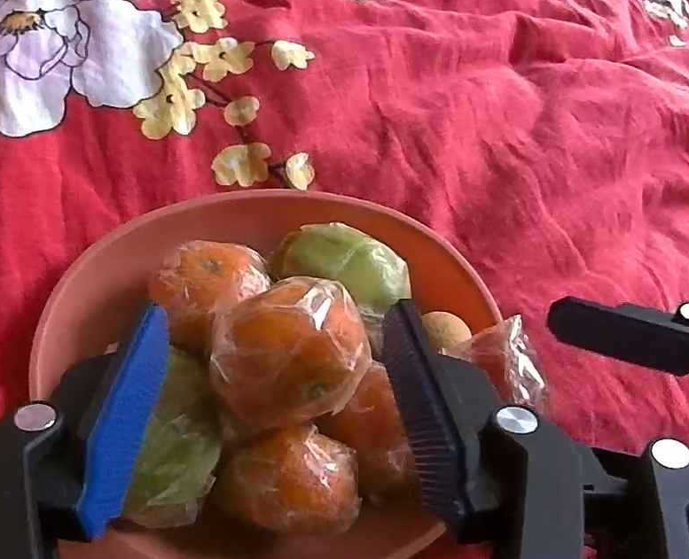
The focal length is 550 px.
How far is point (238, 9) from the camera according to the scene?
0.803 feet

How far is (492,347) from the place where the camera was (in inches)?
6.43

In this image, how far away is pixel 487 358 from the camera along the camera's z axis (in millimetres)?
163

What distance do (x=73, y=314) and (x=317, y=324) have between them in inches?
3.14

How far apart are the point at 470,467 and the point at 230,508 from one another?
0.090 metres

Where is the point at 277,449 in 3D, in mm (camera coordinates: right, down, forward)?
(-17, 47, 143)

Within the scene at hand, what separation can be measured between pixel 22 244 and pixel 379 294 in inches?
4.79

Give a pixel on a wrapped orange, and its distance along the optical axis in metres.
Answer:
(287, 362), 0.133 metres

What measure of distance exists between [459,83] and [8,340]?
0.234 metres

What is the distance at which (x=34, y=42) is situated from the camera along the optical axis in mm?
200

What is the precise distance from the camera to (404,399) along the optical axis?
0.106 m

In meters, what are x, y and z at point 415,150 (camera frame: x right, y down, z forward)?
(0.031, -0.055, 0.231)

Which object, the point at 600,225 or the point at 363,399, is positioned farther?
the point at 600,225

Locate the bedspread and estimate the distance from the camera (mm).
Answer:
[450, 113], 244 mm

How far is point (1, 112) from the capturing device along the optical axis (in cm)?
18.0

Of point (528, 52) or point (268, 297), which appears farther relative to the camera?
point (528, 52)

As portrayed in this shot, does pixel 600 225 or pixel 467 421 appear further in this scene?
pixel 600 225

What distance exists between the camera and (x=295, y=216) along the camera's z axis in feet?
0.644

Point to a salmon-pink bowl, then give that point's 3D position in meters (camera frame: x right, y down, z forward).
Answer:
[95, 310], at (-0.078, 0.012, 0.162)

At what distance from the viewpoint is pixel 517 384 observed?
0.158 metres
